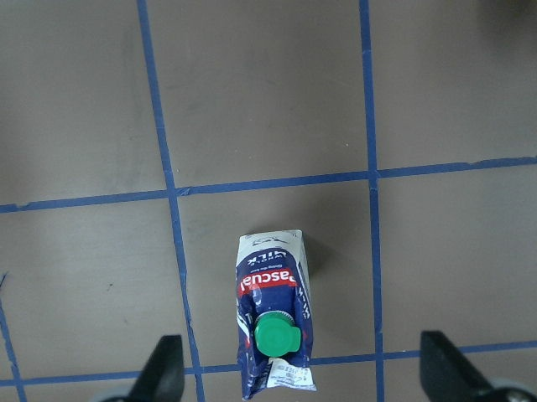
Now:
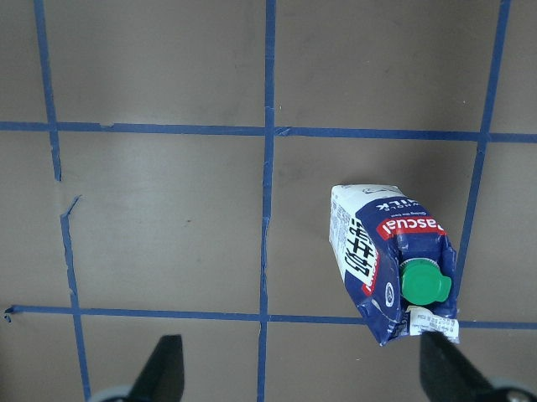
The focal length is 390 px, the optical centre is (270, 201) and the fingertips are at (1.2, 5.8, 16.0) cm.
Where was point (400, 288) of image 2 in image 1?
[253, 343]
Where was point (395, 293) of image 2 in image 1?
[251, 348]
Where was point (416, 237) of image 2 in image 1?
[269, 291]
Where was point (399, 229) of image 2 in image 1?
[254, 285]
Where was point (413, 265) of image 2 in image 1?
[264, 319]
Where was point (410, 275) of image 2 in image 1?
[261, 329]
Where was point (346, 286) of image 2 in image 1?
[238, 338]
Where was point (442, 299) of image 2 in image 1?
[295, 349]
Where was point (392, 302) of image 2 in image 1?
[251, 357]
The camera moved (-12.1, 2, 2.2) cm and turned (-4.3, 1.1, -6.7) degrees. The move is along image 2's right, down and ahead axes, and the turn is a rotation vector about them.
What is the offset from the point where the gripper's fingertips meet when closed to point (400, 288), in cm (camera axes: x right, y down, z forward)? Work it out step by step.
In image 1: (253, 343)
Lens distortion: small
With the camera's turn undone = (253, 343) rotated by (4.3, -1.1, 6.7) degrees = (232, 308)
Disparity in x = 232 - 400 = -168 px
Pixels from centre = 232 - 270 = -38 px
Depth = (focal length * move right - pixels from centre * move ahead) / disparity = (390 * (-12.1) - (-38) * 2.2) / (-168) = (-4719 - (-83.6)) / (-168) = -4635.4 / (-168) = 27.6 cm
Right of the camera = (x - centre x) * depth / focal length = (400 - 270) * 27.6 / 390 = 9.2 cm
Down from the camera = (y - centre y) * depth / focal length = (288 - 201) * 27.6 / 390 = 6.2 cm
From the fingertips = (right, down, depth) - fingertips = (9.2, 6.2, 27.6) - (1.2, 5.8, 16.0) = (8.0, 0.4, 11.6) cm
Between the fingers? no
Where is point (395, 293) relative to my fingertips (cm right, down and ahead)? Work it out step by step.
In image 1: (251, 348)
Lens distortion: small
With the camera's turn undone = (251, 348) rotated by (4.3, -1.1, 6.7) degrees = (229, 312)
Disparity in x = 229 - 395 = -166 px
Pixels from centre = 229 - 270 = -41 px
Depth = (focal length * move right - pixels from centre * move ahead) / disparity = (390 * (-12.1) - (-41) * 2.2) / (-166) = (-4719 - (-90.2)) / (-166) = -4628.8 / (-166) = 27.9 cm
Right of the camera = (x - centre x) * depth / focal length = (395 - 270) * 27.9 / 390 = 8.9 cm
Down from the camera = (y - centre y) * depth / focal length = (293 - 201) * 27.9 / 390 = 6.6 cm
From the fingertips = (right, down, depth) - fingertips = (8.9, 6.6, 27.9) - (1.2, 5.8, 16.0) = (7.7, 0.8, 11.9) cm
Between the fingers? no
